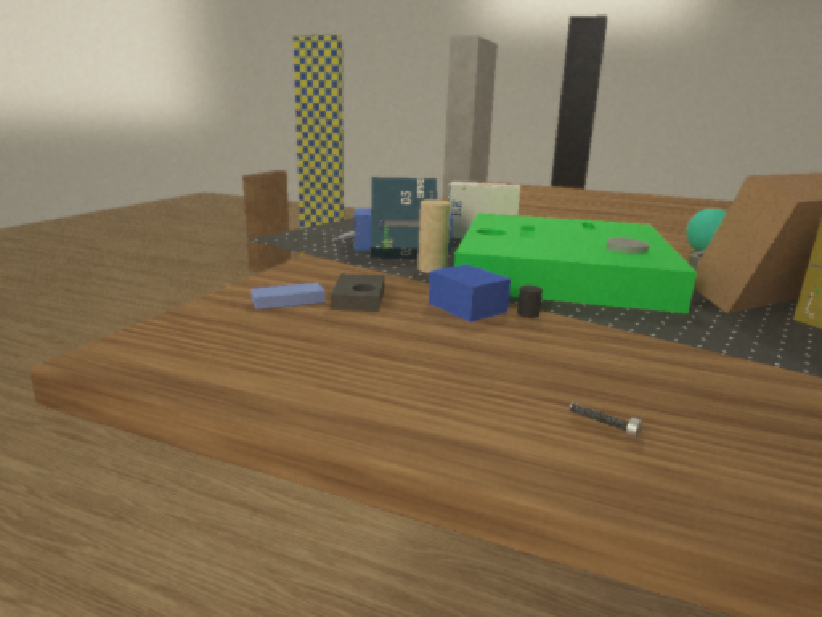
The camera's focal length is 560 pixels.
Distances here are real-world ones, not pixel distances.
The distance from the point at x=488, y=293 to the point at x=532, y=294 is 37 mm.
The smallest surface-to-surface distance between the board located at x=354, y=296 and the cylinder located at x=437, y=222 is 72 mm.
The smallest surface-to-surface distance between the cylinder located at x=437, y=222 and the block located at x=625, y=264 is 16 mm.
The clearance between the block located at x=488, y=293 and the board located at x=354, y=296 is 42 mm.
